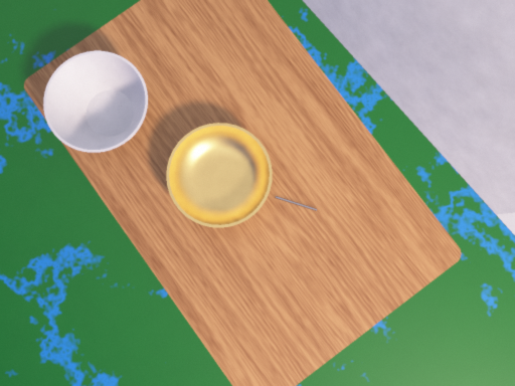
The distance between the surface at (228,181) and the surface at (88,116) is 0.18 metres.
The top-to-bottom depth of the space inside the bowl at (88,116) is 0.04 metres.
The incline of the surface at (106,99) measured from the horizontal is 0 degrees.
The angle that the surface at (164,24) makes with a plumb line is 90 degrees.
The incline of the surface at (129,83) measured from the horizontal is 59 degrees.
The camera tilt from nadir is 6 degrees.
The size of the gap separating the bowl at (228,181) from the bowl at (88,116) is 0.04 metres.
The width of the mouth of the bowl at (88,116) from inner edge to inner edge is 0.10 metres.
